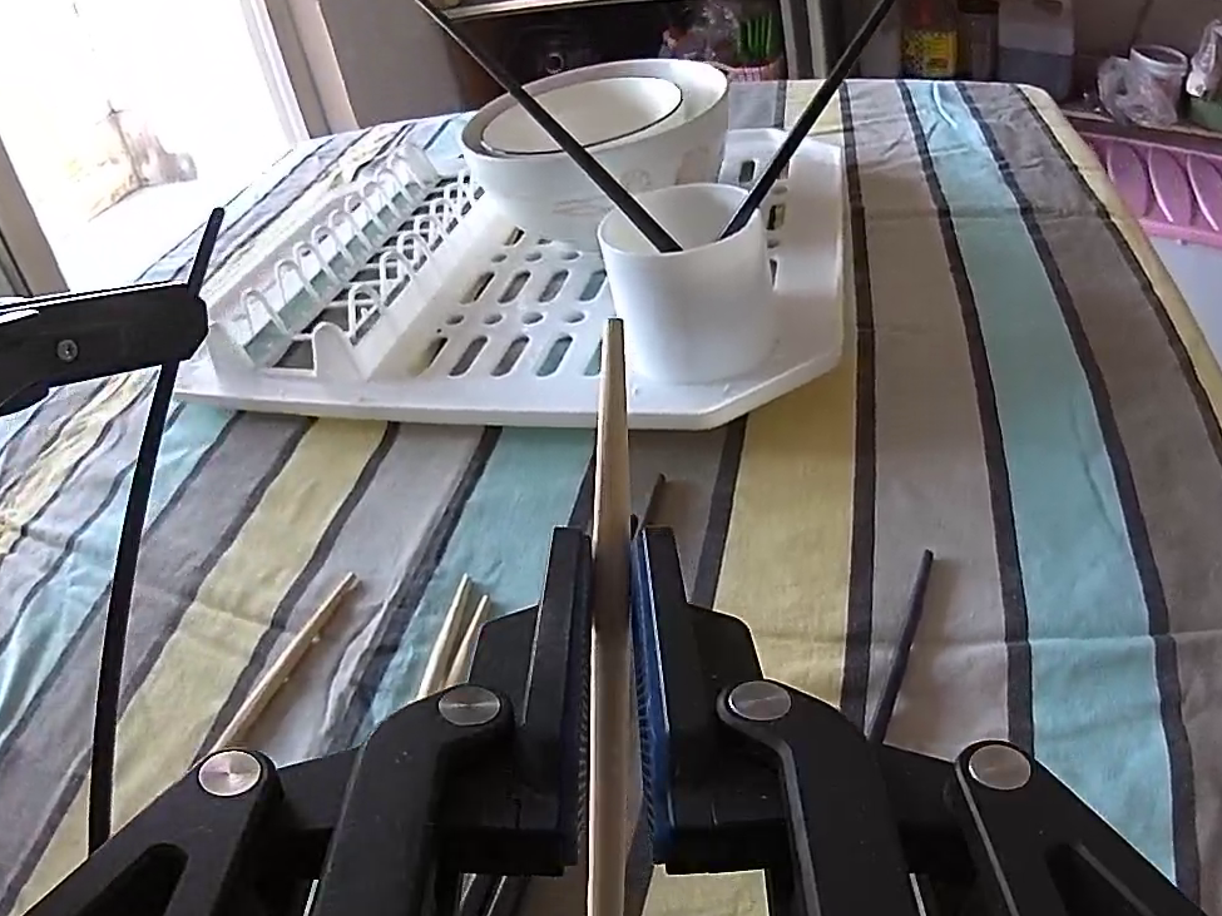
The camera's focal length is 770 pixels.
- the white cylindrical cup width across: 0.06 m
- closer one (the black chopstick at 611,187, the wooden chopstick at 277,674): the wooden chopstick
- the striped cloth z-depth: 0.28 m
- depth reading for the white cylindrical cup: 0.30 m
